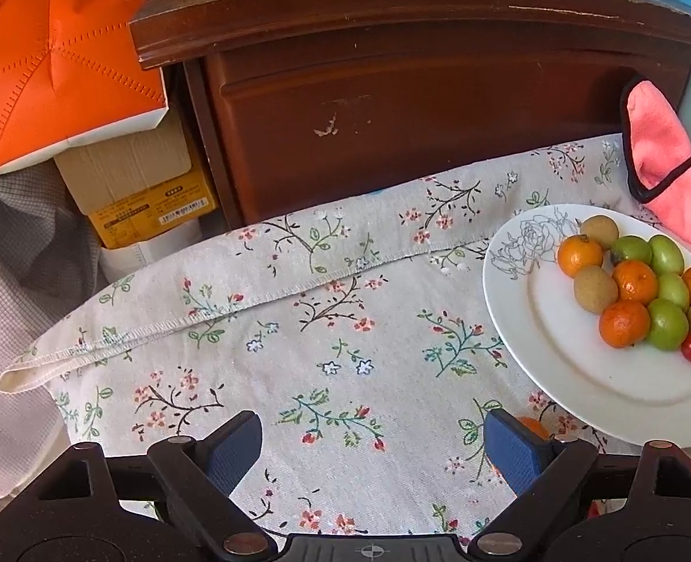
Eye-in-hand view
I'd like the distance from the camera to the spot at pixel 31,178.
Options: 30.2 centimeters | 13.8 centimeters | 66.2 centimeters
30.2 centimeters
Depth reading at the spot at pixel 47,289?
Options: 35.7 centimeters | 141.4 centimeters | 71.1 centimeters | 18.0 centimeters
35.7 centimeters
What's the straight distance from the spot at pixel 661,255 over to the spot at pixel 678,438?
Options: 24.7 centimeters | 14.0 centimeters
14.0 centimeters
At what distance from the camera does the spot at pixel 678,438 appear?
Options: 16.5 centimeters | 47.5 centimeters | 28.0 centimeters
16.5 centimeters
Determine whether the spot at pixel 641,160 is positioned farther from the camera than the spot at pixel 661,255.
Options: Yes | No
Yes
